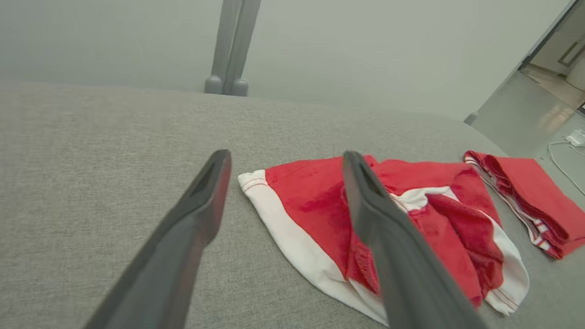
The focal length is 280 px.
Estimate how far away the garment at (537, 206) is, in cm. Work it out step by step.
Actual span ≈ 17.2 cm
Edge pixels: (487, 154), (577, 247)
Span in the image = √((577 − 487)² + (247 − 154)²) = 129 px
Depth = focal length × actual span ÷ span in the image = 280 × 17.2 ÷ 129 = 37.3 cm
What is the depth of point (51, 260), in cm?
17.7
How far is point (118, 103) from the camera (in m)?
0.317
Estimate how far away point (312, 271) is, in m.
0.220
